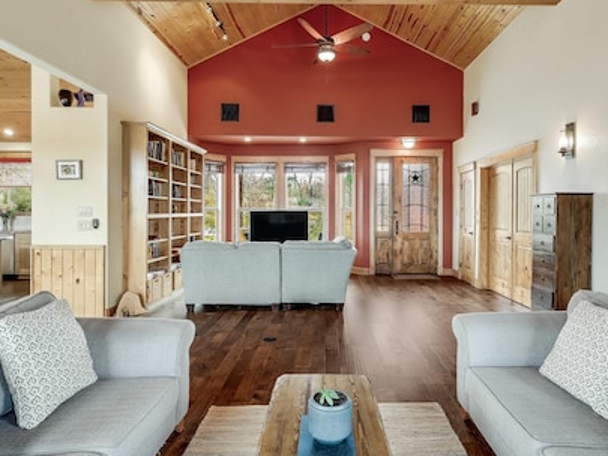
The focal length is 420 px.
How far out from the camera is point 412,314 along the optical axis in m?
5.16

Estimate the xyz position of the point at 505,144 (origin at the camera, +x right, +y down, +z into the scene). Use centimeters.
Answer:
(293, -121, 578)

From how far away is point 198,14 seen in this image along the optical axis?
626cm

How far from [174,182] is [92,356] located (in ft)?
15.4

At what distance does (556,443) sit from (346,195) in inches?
283

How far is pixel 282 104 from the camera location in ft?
25.1

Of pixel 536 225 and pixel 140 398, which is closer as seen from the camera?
pixel 140 398

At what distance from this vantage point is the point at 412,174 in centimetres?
822

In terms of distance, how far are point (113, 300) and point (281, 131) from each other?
13.5 ft

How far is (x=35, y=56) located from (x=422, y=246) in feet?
21.9

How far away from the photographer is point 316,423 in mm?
1579

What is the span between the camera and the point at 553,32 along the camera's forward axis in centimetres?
445

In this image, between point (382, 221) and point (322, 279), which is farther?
point (382, 221)

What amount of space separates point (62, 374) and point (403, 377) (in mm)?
2309

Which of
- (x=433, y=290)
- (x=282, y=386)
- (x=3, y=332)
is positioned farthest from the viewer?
(x=433, y=290)

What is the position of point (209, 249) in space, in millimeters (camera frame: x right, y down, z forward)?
(-1133, 256, 5263)

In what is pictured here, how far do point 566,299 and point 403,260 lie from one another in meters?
4.60

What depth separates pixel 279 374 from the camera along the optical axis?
339 cm

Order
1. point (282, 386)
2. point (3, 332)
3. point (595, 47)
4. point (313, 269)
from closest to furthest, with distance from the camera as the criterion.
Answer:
point (3, 332) < point (282, 386) < point (595, 47) < point (313, 269)

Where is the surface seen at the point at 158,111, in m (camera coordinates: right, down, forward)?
(-2.14, -1.75, 6.39)

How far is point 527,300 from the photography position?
17.5 feet

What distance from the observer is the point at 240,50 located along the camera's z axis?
25.1 feet

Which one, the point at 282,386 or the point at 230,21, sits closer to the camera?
the point at 282,386
